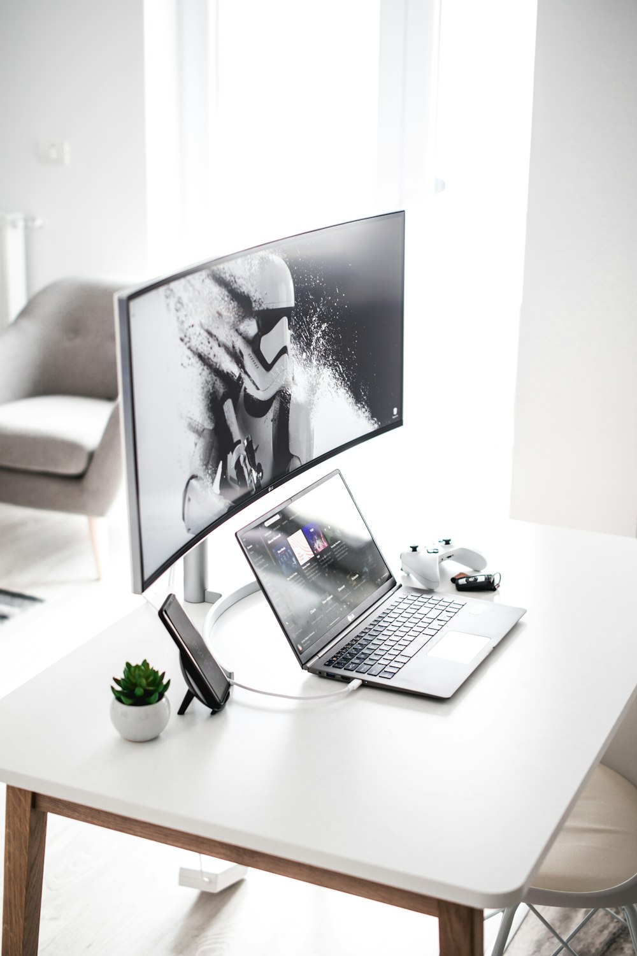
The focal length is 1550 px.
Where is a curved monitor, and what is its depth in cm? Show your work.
Pixel: (253, 376)
Edges: (130, 531), (402, 212)
Apparent span = √((402 - 130)² + (531 - 212)²) = 419 px
True span ≈ 55.0 cm
Distance = focal length × true span / apparent span = 1550 × 55.0 / 419 = 203.5 cm
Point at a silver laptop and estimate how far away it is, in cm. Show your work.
Pixel: (362, 600)
Edges: (248, 525), (471, 671)
Apparent span = √((471 - 248)² + (671 - 525)²) = 267 px
True span ≈ 35.9 cm
Distance = focal length × true span / apparent span = 1550 × 35.9 / 267 = 208.4 cm
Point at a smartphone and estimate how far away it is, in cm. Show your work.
Pixel: (195, 657)
Edges: (166, 598), (221, 707)
Apparent span = √((221 - 166)² + (707 - 598)²) = 122 px
True span ≈ 14.9 cm
Distance = focal length × true span / apparent span = 1550 × 14.9 / 122 = 189.3 cm
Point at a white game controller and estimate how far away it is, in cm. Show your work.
Pixel: (434, 558)
Edges: (400, 565), (483, 554)
Apparent span = √((483 - 400)² + (565 - 554)²) = 84 px
True span ≈ 12.3 cm
Distance = focal length × true span / apparent span = 1550 × 12.3 / 84 = 227.0 cm
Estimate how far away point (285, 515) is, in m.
2.088
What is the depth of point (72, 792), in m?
1.767
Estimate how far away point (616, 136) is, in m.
3.025
